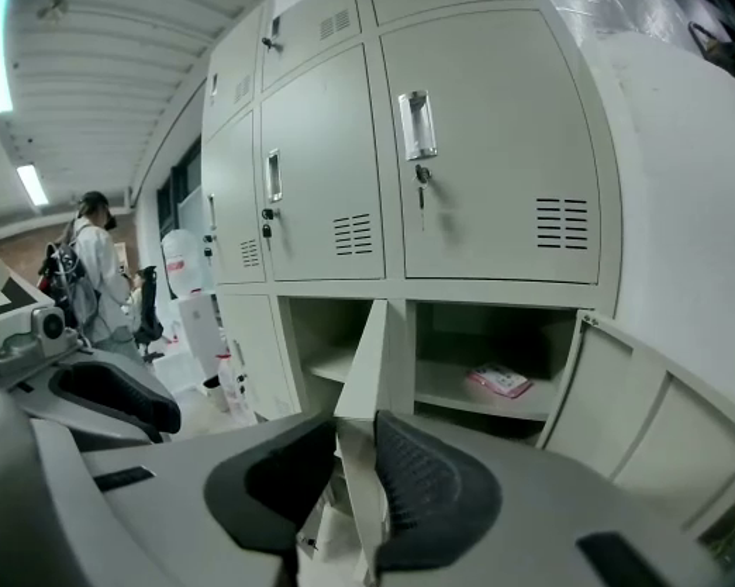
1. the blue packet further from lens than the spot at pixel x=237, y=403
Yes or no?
blue packet not visible
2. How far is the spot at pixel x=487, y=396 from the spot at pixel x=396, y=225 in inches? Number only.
15.3
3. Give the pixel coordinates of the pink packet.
x=501, y=382
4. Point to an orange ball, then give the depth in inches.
orange ball not visible
